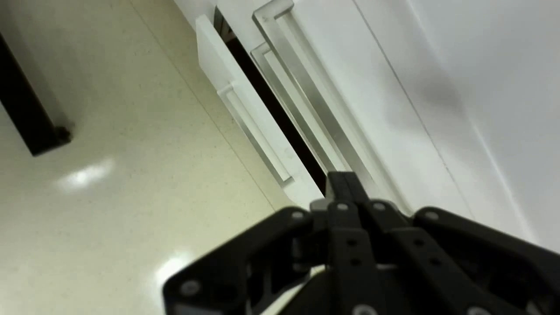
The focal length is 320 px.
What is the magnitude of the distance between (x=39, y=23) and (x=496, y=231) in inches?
44.34

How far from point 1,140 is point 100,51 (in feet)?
1.124

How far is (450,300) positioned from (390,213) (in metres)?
0.052

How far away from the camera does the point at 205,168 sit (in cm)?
100.2

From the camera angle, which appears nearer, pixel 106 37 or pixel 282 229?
pixel 282 229

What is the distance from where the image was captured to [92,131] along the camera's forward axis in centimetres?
91.3

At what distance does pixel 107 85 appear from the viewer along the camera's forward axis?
921 mm

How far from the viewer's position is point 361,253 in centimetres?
9.3

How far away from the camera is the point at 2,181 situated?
0.845m

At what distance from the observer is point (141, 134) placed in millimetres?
953

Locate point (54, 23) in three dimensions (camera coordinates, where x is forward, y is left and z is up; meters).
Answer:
(0.881, 0.622, 0.372)

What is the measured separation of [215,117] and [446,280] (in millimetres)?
976

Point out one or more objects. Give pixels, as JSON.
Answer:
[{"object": "bottom drawer", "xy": [262, 117]}, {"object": "floor", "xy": [144, 209]}]

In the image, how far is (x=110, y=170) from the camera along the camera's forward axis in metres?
0.928

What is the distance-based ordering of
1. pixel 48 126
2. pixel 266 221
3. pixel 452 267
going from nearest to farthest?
pixel 452 267, pixel 266 221, pixel 48 126

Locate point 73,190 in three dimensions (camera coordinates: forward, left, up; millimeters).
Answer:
(898, 582, -87)

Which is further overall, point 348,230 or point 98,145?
point 98,145

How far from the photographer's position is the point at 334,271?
8.5cm
